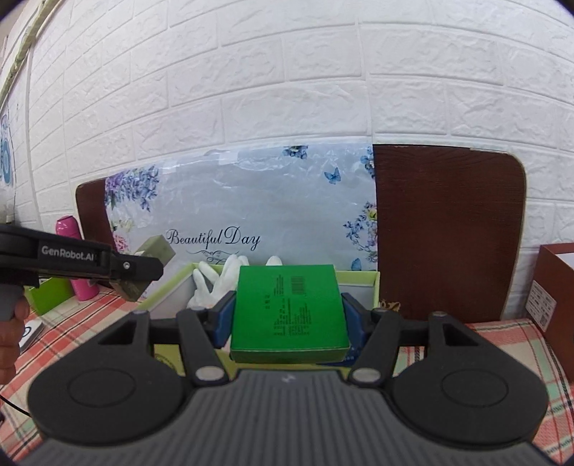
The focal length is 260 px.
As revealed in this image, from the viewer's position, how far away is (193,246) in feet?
1.320

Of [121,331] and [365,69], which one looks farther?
[365,69]

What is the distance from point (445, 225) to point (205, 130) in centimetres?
35.3

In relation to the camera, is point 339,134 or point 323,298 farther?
point 339,134

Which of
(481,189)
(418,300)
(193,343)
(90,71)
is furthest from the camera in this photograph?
(90,71)

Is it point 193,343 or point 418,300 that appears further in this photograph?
point 418,300

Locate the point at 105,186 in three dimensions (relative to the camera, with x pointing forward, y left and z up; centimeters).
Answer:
(43.6, 36.3, 9.1)

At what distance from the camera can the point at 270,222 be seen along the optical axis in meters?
0.350

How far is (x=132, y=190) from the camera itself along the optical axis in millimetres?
407

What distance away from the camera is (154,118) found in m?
0.379

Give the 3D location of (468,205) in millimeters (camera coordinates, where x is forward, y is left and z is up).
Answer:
(269, -220, 32)

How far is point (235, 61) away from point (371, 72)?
0.186 meters

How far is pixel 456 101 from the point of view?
0.830ft

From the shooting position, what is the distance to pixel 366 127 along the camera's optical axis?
0.985 ft

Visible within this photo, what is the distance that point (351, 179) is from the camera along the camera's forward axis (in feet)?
0.996

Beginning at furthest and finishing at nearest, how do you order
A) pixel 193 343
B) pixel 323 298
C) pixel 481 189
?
pixel 481 189
pixel 323 298
pixel 193 343

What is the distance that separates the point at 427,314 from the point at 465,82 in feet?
1.043

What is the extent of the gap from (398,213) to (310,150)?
0.425 feet

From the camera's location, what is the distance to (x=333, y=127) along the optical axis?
1.024 feet

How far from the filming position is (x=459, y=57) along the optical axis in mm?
230

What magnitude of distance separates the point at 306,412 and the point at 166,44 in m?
0.494

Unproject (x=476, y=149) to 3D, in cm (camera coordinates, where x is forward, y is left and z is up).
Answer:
(24.9, -22.6, 9.8)

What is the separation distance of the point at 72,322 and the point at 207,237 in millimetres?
357
